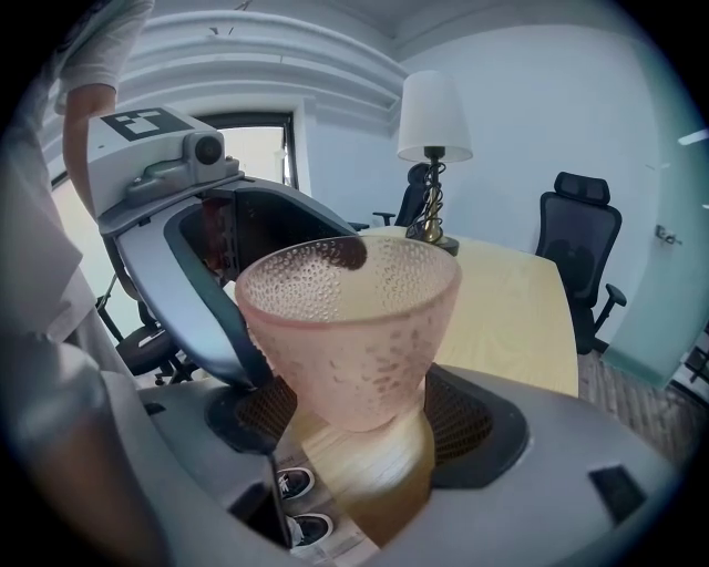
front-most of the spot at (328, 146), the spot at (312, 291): The spot at (312, 291).
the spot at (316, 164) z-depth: 47.1 in.
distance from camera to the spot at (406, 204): 39.2 in.
